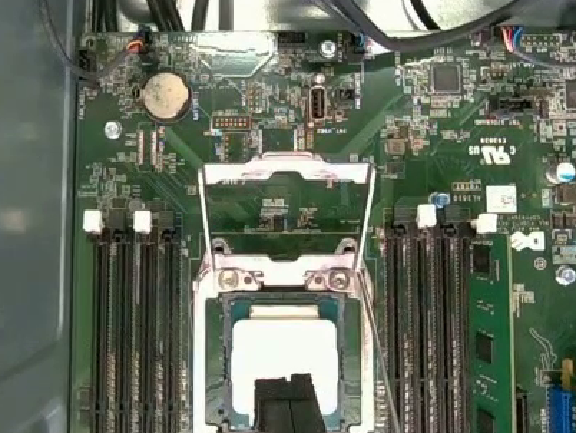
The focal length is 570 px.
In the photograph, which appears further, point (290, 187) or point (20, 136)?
point (290, 187)

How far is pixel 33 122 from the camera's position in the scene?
0.203 m

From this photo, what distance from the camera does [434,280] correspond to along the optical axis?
0.244 m

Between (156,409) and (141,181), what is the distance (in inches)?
3.79

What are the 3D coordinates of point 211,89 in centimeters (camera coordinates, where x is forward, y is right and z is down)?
(24.5, -3.4, -5.6)

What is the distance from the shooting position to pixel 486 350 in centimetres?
23.0

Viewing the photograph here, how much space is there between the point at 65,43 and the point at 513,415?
228 mm

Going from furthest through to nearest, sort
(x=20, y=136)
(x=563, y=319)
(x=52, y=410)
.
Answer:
(x=563, y=319)
(x=52, y=410)
(x=20, y=136)

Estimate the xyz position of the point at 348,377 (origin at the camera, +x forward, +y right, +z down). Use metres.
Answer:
(0.245, 0.025, 0.067)

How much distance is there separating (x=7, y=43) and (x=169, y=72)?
74 mm

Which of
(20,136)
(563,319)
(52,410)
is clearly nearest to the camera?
(20,136)

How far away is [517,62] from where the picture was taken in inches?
9.91

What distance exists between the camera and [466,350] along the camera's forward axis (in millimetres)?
243

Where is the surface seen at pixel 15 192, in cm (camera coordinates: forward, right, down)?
(18.9, -9.4, -0.8)

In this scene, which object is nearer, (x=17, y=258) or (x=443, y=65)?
(x=17, y=258)

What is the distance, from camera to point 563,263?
25.1cm

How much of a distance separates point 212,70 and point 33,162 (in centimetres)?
8.6

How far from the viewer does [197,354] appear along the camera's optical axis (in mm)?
242

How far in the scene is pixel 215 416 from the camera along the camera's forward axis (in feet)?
0.790

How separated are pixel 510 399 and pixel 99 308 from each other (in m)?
0.164

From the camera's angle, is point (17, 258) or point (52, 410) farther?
point (52, 410)

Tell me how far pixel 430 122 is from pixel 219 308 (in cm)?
12.1

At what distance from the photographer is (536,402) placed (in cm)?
25.0
